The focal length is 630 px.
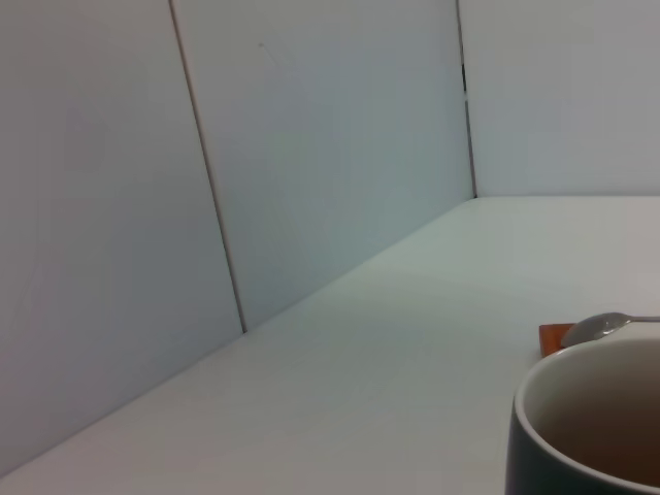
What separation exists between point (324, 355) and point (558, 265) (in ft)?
0.70

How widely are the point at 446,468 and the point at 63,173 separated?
270mm

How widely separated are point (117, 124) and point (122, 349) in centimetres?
14.5

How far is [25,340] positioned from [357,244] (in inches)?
12.44

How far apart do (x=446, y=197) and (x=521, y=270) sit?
0.22 m

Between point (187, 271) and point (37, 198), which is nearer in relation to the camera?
point (37, 198)

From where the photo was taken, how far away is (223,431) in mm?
366

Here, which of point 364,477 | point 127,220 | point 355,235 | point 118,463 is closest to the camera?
point 364,477

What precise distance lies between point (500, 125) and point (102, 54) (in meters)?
0.48

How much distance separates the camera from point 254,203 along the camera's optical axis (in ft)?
1.62

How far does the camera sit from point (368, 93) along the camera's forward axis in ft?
1.96

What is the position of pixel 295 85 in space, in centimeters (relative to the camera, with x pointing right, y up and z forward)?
(-2.3, 13.6, 51.9)

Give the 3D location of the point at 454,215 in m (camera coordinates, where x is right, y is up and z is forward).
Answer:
(0.149, 0.040, 0.717)

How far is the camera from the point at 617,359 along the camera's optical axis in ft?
0.66

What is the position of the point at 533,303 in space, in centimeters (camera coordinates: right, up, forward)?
(15.1, -3.9, 45.4)

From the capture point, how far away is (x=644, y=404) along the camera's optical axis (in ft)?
0.65

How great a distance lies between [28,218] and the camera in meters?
0.36

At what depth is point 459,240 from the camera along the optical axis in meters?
0.62

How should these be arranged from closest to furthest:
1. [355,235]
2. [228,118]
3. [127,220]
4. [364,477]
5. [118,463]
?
1. [364,477]
2. [118,463]
3. [127,220]
4. [228,118]
5. [355,235]

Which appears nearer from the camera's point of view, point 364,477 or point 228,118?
point 364,477

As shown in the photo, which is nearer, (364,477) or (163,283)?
(364,477)

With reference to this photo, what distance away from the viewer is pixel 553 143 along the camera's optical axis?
2.284 ft

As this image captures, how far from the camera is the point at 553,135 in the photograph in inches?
27.28
